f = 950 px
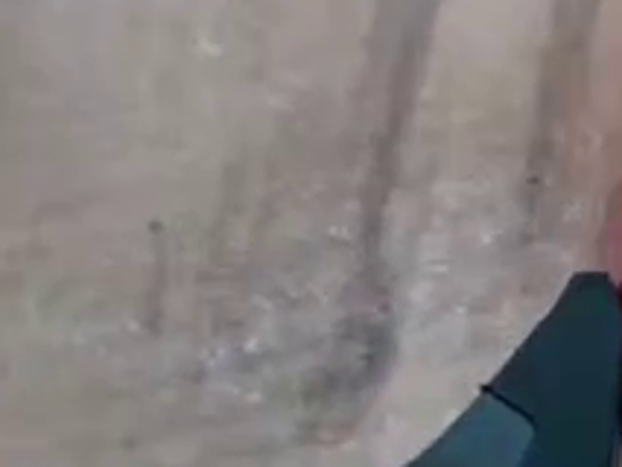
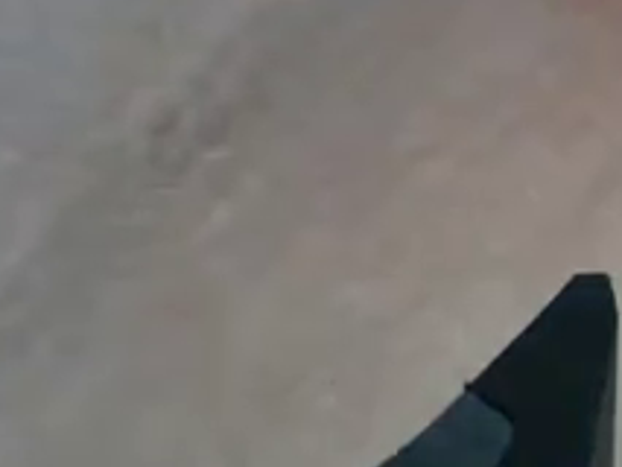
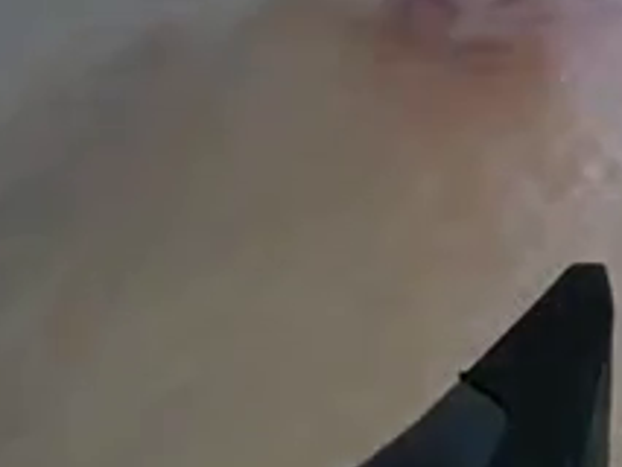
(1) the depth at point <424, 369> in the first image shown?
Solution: roughly 21.1cm
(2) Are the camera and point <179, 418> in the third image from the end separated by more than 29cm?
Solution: no
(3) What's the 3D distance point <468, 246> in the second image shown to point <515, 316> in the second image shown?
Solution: roughly 1.5cm
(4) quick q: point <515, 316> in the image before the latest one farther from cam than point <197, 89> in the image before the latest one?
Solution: no
